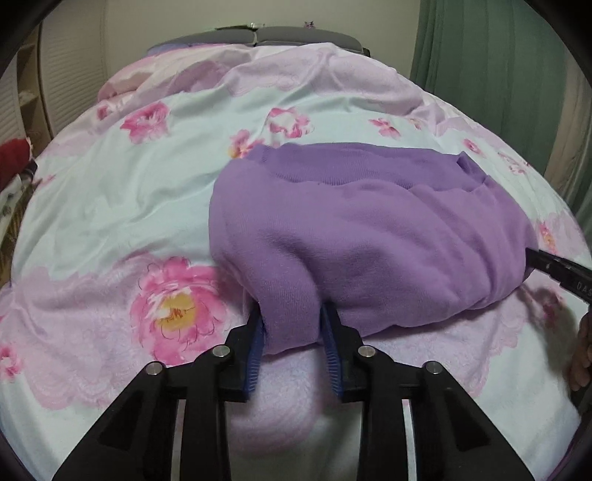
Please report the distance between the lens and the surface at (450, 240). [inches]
5

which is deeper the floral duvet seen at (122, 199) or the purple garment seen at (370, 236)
floral duvet

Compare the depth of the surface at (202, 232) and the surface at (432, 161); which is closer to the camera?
surface at (202, 232)

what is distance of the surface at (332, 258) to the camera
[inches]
4

